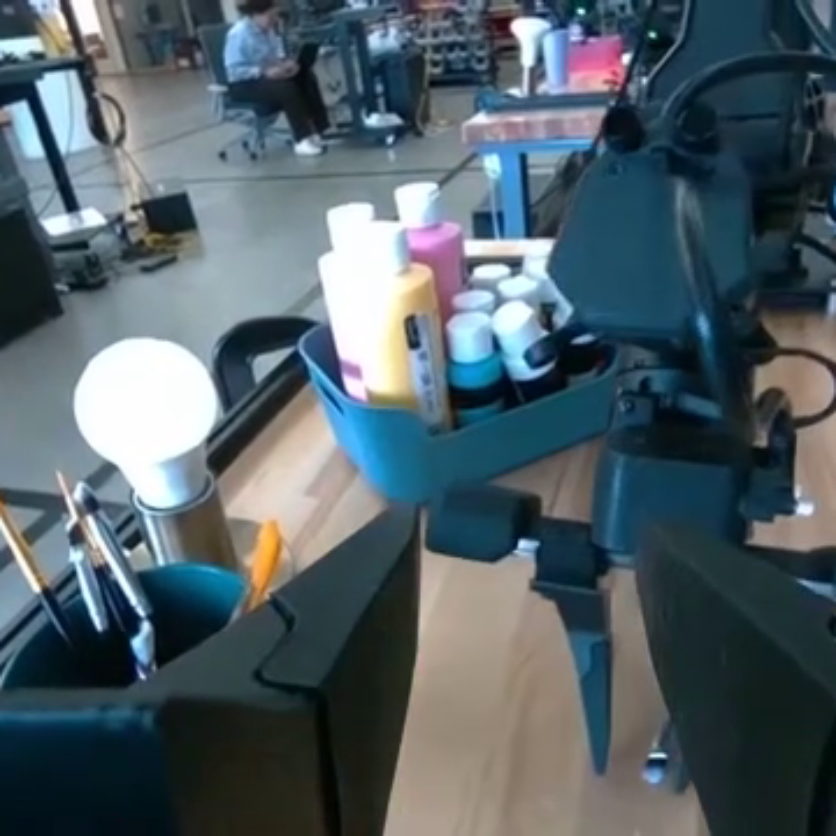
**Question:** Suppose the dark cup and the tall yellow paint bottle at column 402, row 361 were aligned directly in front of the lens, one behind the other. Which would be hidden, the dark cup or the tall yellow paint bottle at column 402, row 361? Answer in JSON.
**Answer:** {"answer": "the tall yellow paint bottle"}

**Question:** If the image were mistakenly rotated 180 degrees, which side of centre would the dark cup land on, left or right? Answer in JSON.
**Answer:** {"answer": "right"}

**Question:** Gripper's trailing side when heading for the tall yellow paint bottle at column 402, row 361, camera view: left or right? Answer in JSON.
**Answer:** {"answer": "right"}

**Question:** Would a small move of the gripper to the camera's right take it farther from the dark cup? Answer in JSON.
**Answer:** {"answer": "yes"}

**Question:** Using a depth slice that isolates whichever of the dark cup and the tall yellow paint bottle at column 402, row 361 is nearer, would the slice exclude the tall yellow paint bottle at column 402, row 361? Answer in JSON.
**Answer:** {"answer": "yes"}

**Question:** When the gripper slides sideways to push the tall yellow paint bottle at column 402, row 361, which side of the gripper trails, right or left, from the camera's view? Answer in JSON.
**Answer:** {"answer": "right"}

